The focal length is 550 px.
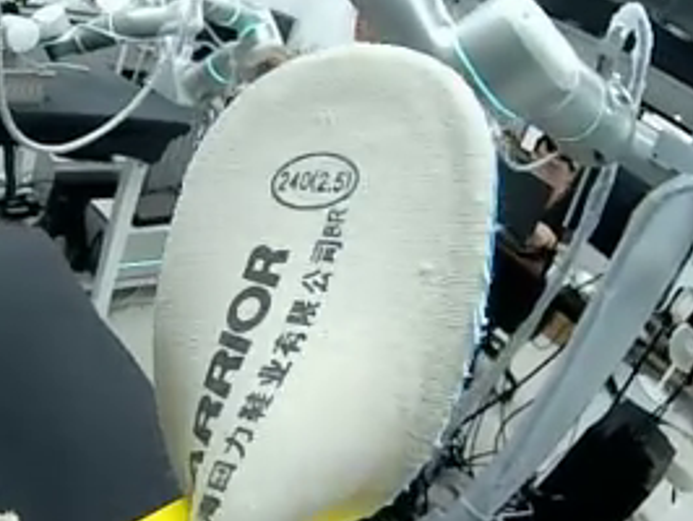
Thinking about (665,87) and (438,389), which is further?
(665,87)

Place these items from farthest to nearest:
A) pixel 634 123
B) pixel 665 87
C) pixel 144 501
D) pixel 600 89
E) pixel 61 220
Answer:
pixel 665 87, pixel 61 220, pixel 634 123, pixel 600 89, pixel 144 501

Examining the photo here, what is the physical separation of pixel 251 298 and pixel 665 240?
90.8 cm

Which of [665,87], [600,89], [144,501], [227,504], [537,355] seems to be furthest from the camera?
[665,87]

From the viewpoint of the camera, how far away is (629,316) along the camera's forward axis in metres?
0.876

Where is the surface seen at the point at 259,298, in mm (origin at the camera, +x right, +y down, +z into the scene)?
(-15, 7, 96)

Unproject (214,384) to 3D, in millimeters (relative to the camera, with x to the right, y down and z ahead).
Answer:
(-23, 22, 93)

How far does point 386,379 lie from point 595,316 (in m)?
0.889

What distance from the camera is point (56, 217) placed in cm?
191.1

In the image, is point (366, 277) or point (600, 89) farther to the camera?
point (600, 89)

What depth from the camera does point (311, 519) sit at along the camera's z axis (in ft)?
0.284

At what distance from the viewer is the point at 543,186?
1574 mm

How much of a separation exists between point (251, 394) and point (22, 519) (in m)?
0.358

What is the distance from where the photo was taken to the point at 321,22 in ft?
17.738

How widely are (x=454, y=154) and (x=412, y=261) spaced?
0.020 meters

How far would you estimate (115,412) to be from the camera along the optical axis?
0.462 meters

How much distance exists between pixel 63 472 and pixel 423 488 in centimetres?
107.0

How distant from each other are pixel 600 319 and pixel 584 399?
183 millimetres

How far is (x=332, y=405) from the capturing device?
0.287ft

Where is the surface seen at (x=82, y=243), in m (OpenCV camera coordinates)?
(-0.974, -0.075, 1.880)

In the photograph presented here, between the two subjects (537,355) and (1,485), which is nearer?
(1,485)

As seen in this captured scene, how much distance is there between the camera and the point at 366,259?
0.307 feet

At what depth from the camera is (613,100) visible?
76.0 centimetres
